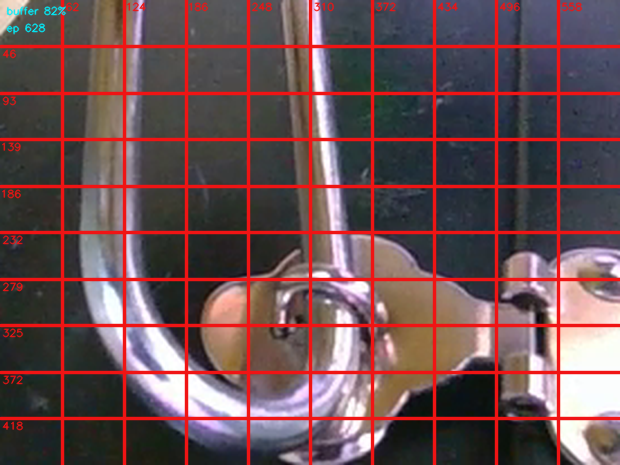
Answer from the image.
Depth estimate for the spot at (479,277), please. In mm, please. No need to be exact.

That's 86 millimetres.

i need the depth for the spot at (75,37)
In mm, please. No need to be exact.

Approximately 118 millimetres.

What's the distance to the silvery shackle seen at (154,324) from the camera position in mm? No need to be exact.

About 64 millimetres.

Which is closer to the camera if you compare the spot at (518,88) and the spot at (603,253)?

The spot at (603,253), it seems.

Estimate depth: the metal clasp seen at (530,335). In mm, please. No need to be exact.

Estimated at 77 millimetres.

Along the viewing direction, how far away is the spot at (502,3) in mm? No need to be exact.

Close to 118 millimetres.

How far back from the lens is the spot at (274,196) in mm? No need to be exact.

93 millimetres, roughly.

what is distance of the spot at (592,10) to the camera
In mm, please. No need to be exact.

I'd say 118 millimetres.

